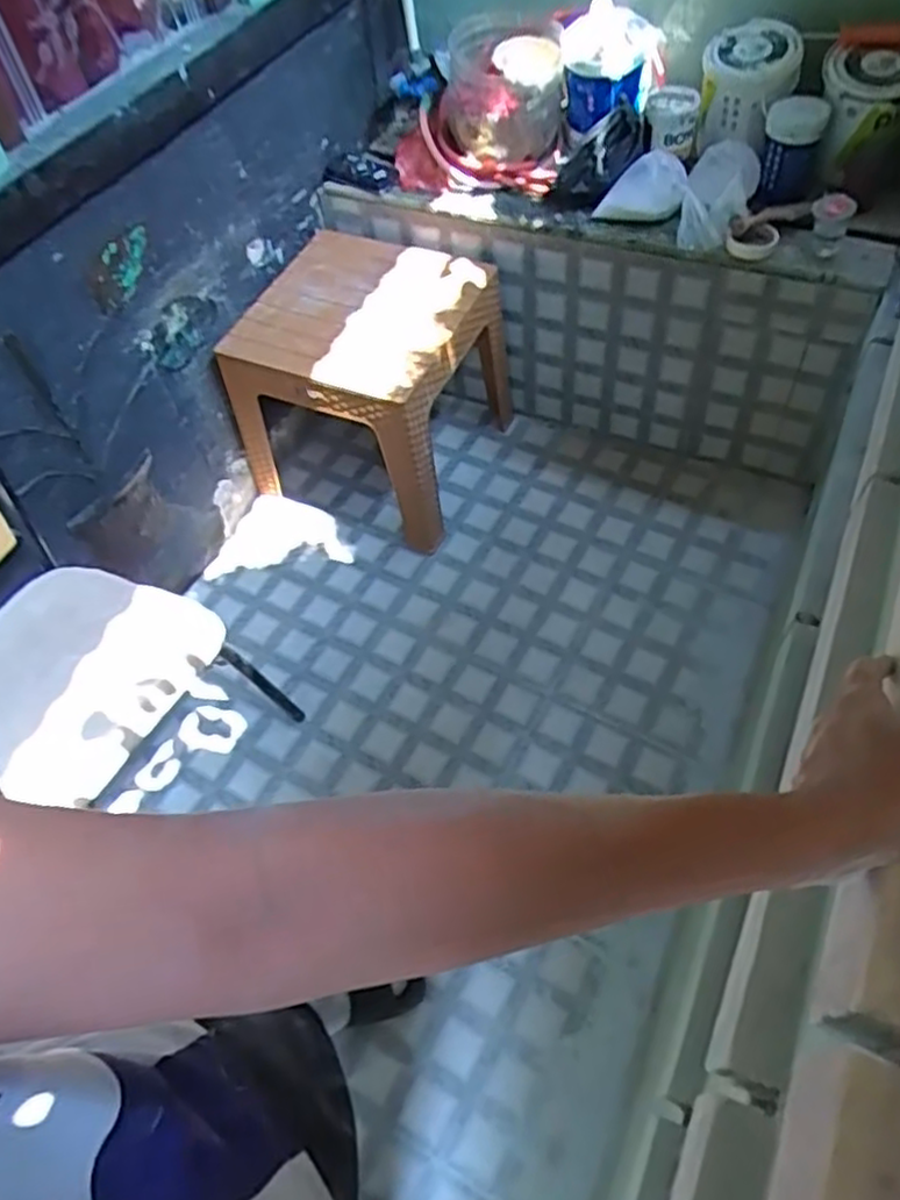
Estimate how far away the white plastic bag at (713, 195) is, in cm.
147.9
